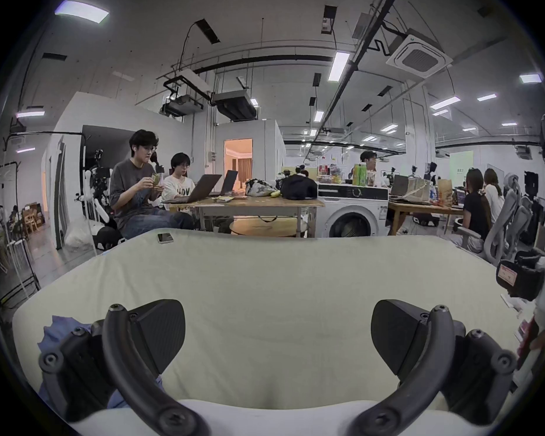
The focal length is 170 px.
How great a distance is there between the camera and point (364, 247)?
734 millimetres

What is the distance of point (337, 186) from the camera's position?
3.680 feet

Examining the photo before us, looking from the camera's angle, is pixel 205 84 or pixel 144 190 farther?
pixel 205 84

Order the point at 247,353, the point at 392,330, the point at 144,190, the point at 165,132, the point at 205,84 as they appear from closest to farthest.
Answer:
the point at 392,330
the point at 247,353
the point at 144,190
the point at 205,84
the point at 165,132

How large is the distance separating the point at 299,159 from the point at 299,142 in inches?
32.84

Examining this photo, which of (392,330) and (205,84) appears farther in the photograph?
(205,84)

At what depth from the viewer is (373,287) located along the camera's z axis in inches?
16.34

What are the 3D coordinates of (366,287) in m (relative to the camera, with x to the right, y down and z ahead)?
(0.279, 0.208, 0.420)

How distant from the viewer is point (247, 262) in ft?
1.992

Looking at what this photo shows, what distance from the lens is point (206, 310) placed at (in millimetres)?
342

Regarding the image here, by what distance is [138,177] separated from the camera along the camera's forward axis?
1.037 meters

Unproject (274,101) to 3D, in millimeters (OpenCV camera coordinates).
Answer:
(50, -5223, 6338)

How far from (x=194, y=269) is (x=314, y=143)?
7.924m

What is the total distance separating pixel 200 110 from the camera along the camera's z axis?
4.750 metres

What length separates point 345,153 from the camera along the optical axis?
7200 mm

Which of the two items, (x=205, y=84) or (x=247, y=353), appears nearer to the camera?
(x=247, y=353)

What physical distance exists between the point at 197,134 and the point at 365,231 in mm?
6089

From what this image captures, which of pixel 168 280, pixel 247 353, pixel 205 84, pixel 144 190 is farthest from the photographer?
pixel 205 84

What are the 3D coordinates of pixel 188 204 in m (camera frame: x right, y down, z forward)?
(-0.517, -0.084, 0.944)

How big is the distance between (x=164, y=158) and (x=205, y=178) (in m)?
4.674

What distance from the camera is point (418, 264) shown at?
0.499 m

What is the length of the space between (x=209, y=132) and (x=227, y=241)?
5938mm

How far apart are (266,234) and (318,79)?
7.036m
